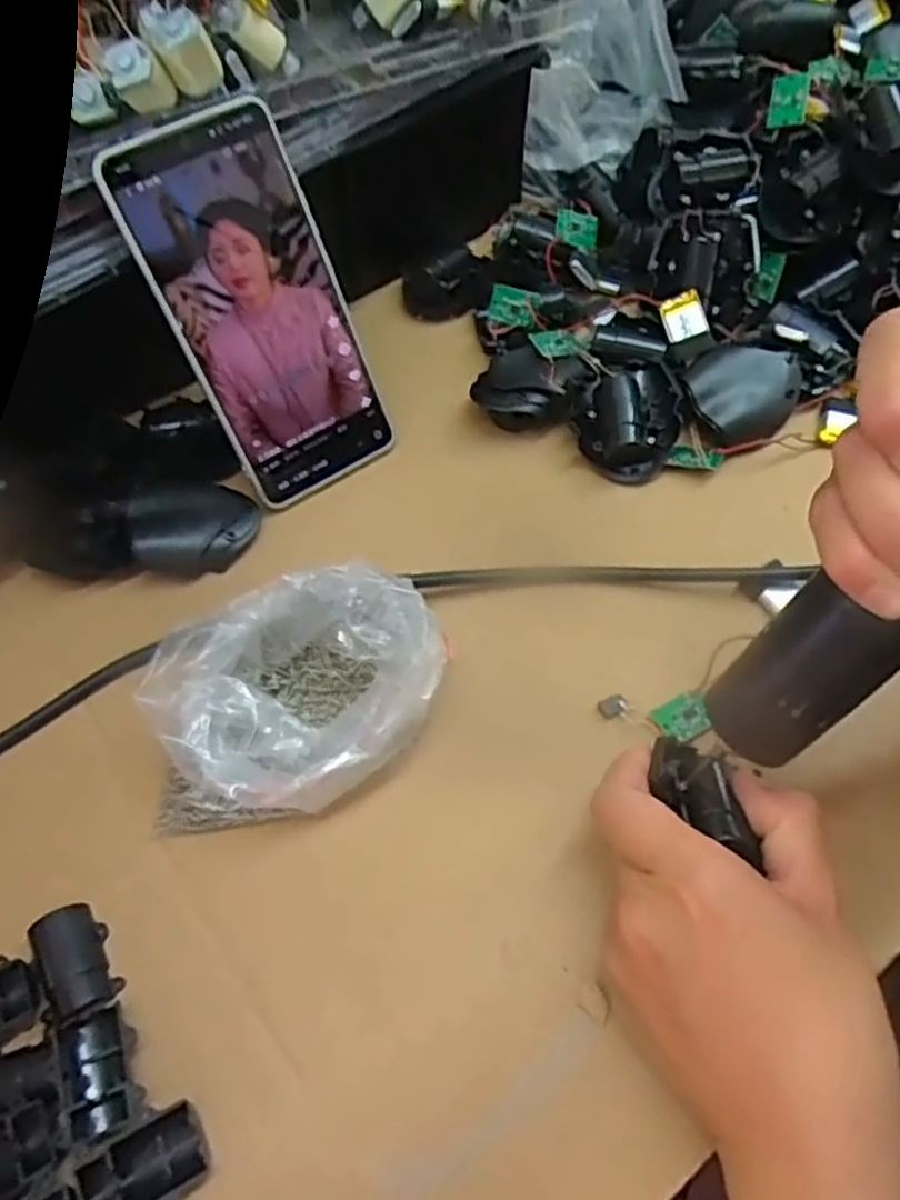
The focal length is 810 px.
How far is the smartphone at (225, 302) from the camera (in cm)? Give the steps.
Edge pixels: (173, 121), (349, 474)
Physical size across the view: about 18.1 cm
Apparent size = sqrt((349 - 173)^2 + (474 - 121)^2) = 394 px
Distance = focal length * physical size / apparent size = 810 * 18.1 / 394 = 37.2 cm
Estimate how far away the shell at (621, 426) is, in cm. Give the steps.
Edge pixels: (631, 366), (631, 486)
Physical size across the view: about 5.9 cm
Apparent size = 486 - 366 = 120 px
Distance = focal length * physical size / apparent size = 810 * 5.9 / 120 = 39.8 cm
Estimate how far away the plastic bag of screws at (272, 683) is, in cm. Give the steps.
Edge pixels: (141, 710), (447, 655)
Physical size across the view: about 12.4 cm
Apparent size = sqrt((447 - 141)^2 + (710 - 655)^2) = 311 px
Distance = focal length * physical size / apparent size = 810 * 12.4 / 311 = 32.3 cm
